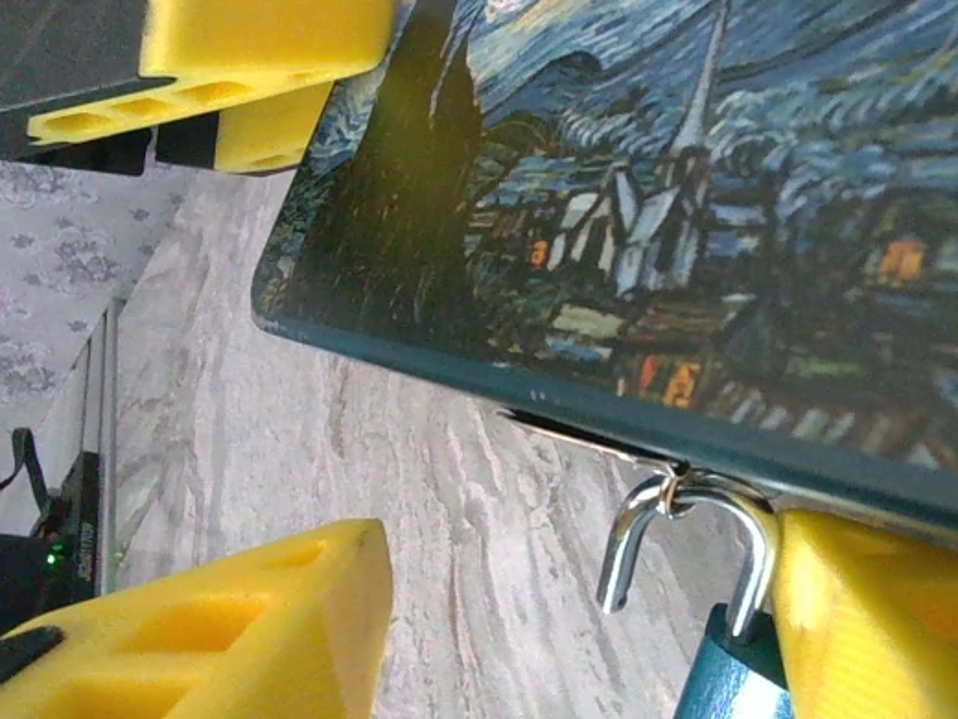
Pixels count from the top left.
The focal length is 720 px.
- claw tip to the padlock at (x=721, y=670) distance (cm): 2
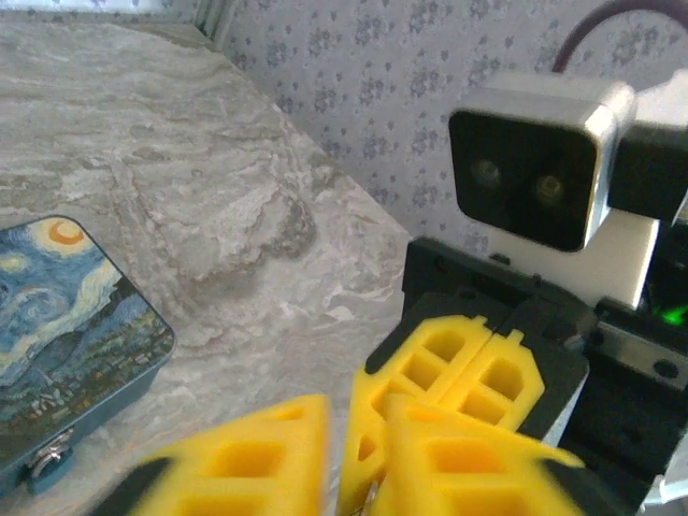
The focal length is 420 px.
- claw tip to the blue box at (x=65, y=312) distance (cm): 24
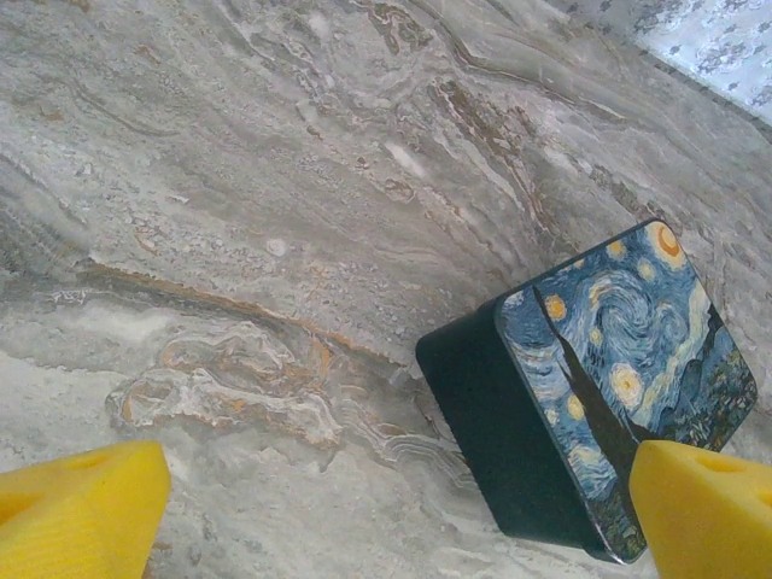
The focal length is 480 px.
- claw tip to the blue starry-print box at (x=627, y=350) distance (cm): 19
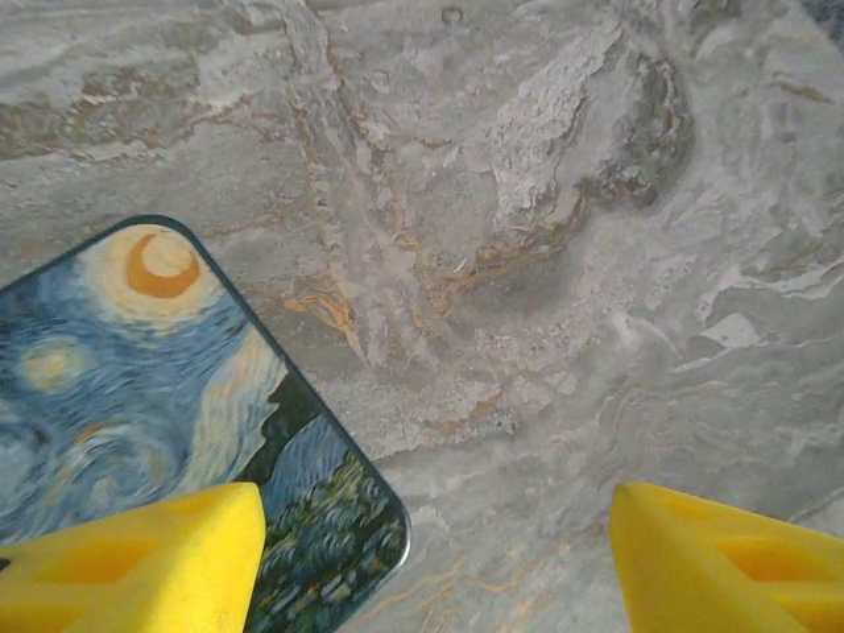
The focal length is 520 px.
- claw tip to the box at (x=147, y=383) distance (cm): 9
